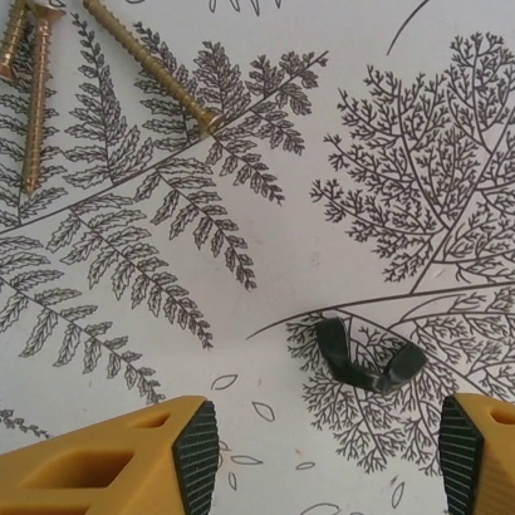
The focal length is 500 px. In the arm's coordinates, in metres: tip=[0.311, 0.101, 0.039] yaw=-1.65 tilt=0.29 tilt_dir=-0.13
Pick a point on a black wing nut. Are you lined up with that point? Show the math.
Black wing nut: at (336, 349)
Going straight down, the gripper lands at: (327, 373)
Error right in the picture ≈ 0.002 m
Error up in the picture ≈ 0.005 m
Picture right, in the arm's axes = (cos(yaw), sin(yaw)) = (cos(-1.65), sin(-1.65)) = (-0.079, -0.997)
Picture up, in the arm's axes = (-sin(yaw), cos(yaw)) = (0.997, -0.079)
Move = error right · picture right + error up · picture up = 0.002 · (-0.079, -0.997) + 0.005 · (0.997, -0.079) = (0.005, -0.002) m
Goal = tip + move = (0.311, 0.101) + (0.005, -0.002) = (0.316, 0.099) m
Length of the move = √(0.005² + (-0.002)²) = 0.005 m
Lined up (within 0.02 m)? 0.005 < 0.02, so yes
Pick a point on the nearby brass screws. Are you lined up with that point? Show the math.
Nearby brass screws: at (150, 60)
Going straight down, the gripper lands at: (327, 373)
Error right in the picture ≈ -0.037 m
Error up in the picture ≈ 0.068 m
Picture right, in the arm's axes = (cos(yaw), sin(yaw)) = (cos(-1.65), sin(-1.65)) = (-0.079, -0.997)
Picture up, in the arm's axes = (-sin(yaw), cos(yaw)) = (0.997, -0.079)
Move = error right · picture right + error up · picture up = -0.037 · (-0.079, -0.997) + 0.068 · (0.997, -0.079) = (0.071, 0.032) m
Goal = tip + move = (0.311, 0.101) + (0.071, 0.032) = (0.382, 0.133) m
Length of the move = √(0.071² + 0.032²) = 0.078 m
Lined up (within 0.02 m)? 0.078 ≥ 0.02, so no
